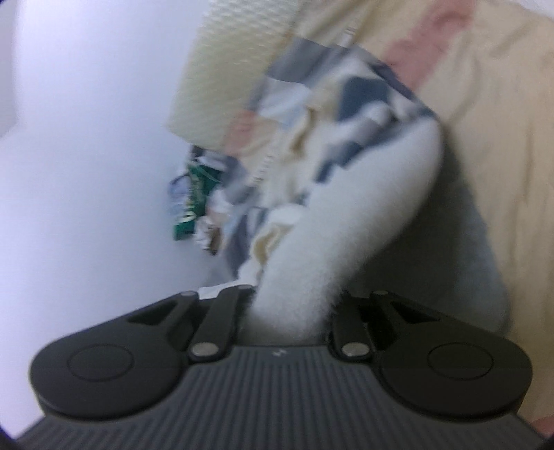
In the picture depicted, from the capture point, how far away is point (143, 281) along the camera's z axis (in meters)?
1.319

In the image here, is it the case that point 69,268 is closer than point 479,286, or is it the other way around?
point 479,286

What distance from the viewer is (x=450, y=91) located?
0.811 ft

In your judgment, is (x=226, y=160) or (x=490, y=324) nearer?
(x=490, y=324)

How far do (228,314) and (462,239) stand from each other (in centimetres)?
21.9

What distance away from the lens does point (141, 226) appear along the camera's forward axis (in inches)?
56.77

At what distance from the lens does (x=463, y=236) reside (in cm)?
19.4

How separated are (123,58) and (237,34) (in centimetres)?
70.9

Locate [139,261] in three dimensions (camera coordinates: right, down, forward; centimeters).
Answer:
(-85.7, 28.2, 135.6)

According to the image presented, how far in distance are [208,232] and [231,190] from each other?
51.1cm

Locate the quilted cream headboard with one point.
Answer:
[235, 62]

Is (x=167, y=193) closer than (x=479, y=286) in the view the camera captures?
No

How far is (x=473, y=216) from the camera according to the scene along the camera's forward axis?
0.190 meters

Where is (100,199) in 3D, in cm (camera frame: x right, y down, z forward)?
(-118.6, -9.8, 137.0)

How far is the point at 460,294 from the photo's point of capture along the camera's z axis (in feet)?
0.584

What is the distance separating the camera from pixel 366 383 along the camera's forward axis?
44 millimetres

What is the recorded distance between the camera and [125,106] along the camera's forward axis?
1.264 m

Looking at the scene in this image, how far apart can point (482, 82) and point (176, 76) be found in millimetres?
1360
